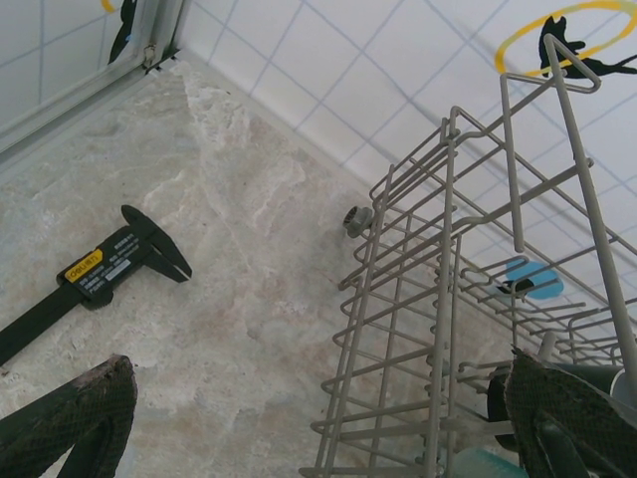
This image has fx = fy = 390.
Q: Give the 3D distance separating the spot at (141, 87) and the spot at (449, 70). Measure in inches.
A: It's about 12.1 in.
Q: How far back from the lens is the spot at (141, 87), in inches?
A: It's roughly 15.1 in from the lens.
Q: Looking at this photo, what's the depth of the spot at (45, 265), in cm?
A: Approximately 26.6 cm.
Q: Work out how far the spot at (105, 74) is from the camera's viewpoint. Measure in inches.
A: I'd estimate 16.1 in.
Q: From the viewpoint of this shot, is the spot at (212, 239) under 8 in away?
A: no
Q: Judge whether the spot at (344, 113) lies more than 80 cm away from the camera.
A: no
